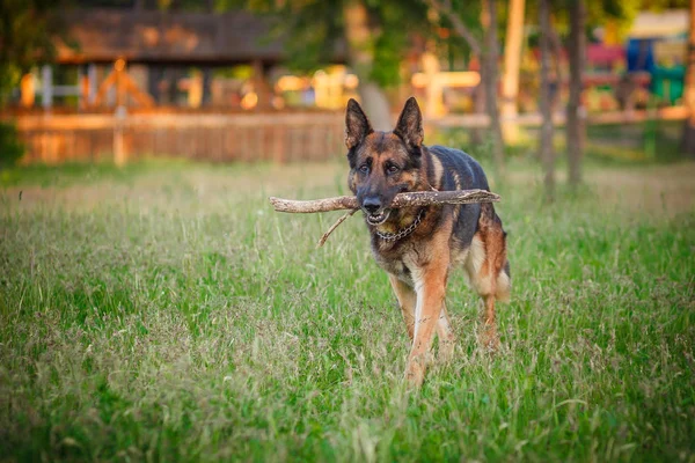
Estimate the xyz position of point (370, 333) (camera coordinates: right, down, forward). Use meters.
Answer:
(0.15, 0.69, 5.41)

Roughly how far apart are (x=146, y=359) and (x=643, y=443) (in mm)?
2796

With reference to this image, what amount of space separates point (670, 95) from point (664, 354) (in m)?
30.8

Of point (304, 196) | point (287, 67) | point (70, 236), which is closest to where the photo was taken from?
point (70, 236)

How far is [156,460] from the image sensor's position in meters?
3.73

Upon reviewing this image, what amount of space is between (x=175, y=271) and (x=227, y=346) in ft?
6.41

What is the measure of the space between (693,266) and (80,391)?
18.6ft

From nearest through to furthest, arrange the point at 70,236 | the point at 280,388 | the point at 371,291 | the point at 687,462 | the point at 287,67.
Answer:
the point at 687,462 < the point at 280,388 < the point at 371,291 < the point at 70,236 < the point at 287,67

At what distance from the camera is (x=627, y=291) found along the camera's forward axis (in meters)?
6.50

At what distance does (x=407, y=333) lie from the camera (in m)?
5.72

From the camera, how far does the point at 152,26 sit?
23.3 metres

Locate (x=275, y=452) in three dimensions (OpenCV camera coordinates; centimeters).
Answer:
(-34, 104, 380)

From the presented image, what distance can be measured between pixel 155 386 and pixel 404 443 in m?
1.36

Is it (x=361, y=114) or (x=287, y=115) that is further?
(x=287, y=115)

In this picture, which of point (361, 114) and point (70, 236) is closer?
point (361, 114)

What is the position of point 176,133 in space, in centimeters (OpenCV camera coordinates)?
(-476, -273, 2247)

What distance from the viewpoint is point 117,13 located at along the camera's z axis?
914 inches

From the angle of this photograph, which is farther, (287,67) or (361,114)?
(287,67)

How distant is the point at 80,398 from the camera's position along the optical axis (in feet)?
13.5

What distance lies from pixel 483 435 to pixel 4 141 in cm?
1801

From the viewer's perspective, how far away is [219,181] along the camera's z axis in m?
16.2

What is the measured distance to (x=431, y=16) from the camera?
67.2 ft

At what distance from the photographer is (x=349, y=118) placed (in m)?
5.62
